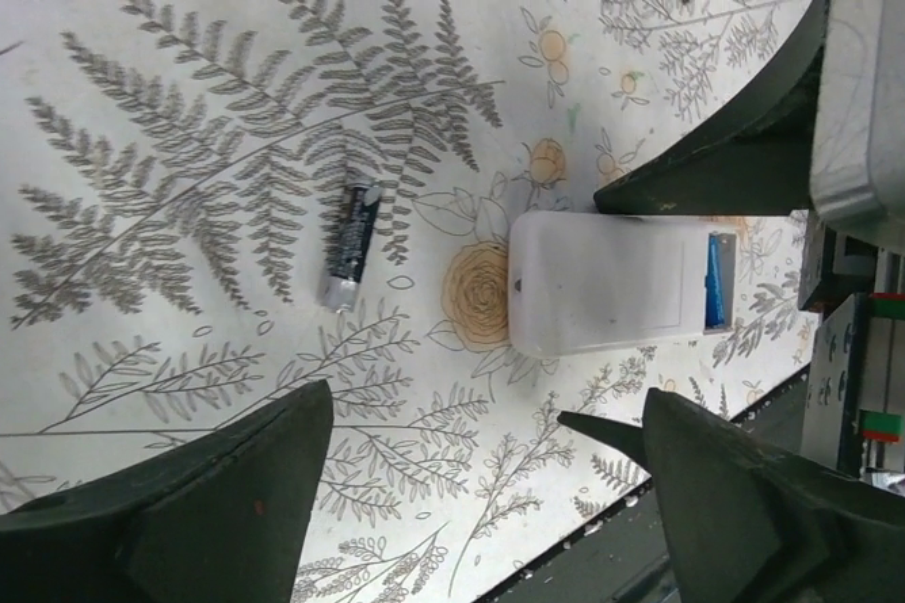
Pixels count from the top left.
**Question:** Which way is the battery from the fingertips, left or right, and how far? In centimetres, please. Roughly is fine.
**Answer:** About 4 cm left, I think.

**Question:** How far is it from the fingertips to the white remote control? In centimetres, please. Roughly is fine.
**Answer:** Estimated at 10 cm.

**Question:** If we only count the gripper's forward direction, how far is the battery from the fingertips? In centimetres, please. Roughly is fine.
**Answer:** The battery is 5 cm ahead.

